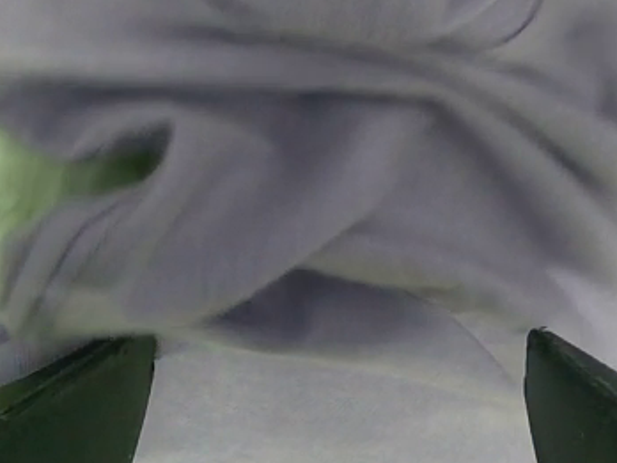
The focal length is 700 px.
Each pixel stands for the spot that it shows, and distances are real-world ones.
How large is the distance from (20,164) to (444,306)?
96 mm

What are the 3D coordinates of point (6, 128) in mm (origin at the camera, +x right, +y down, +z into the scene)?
(-52, -18, 124)

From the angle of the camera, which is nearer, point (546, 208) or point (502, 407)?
point (546, 208)

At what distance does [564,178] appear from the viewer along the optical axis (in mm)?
151

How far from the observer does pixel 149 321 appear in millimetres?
143

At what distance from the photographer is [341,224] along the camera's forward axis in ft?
0.469

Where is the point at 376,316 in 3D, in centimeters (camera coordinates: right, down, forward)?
(1.6, 2.0, 16.1)

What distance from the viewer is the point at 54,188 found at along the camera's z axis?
13.5cm

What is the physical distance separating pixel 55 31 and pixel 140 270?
0.046m

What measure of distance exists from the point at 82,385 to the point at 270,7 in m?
0.070

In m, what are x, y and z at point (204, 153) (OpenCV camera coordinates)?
(-0.019, -0.015, 0.133)

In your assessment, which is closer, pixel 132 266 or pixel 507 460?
pixel 132 266

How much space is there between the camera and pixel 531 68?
13.8cm

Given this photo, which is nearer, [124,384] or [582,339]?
[124,384]

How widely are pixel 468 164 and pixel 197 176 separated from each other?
0.188 feet

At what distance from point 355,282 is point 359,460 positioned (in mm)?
63

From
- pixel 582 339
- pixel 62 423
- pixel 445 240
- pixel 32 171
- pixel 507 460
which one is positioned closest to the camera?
pixel 62 423

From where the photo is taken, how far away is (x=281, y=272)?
14.3 cm

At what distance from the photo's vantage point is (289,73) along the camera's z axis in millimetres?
129

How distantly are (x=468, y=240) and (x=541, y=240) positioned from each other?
1.9 cm

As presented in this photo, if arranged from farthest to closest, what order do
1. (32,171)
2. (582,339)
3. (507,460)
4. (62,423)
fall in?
(507,460) > (582,339) > (32,171) > (62,423)

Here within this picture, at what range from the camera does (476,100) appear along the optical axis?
14.0cm

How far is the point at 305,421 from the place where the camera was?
0.178 m
